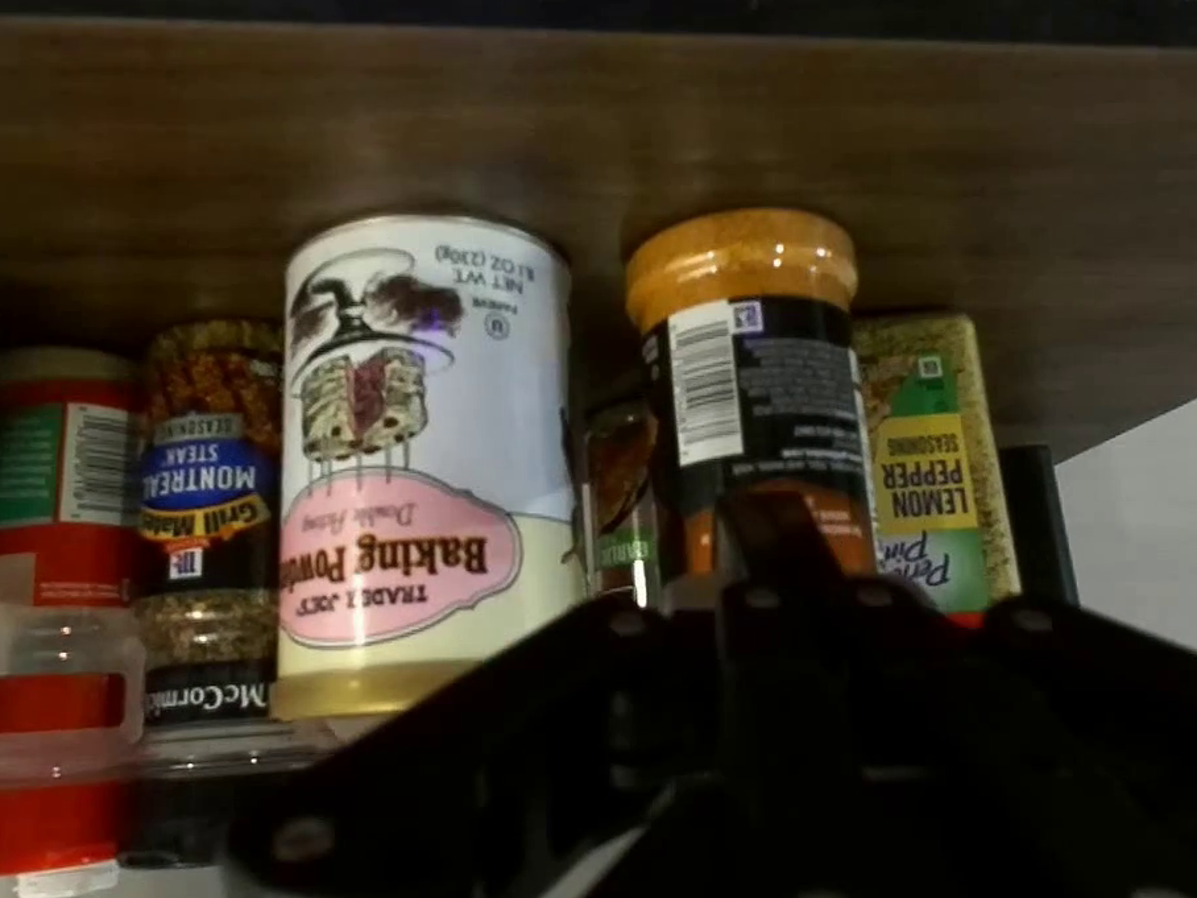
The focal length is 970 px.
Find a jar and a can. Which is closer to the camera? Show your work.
Jar: at (742, 276), depth ≈ 20.2 cm
Can: at (433, 570), depth ≈ 18.2 cm
Compare the depths: 18.2 < 20.2
Closer to the camera: can
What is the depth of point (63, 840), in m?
0.230
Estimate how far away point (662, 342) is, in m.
0.209
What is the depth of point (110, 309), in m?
0.235
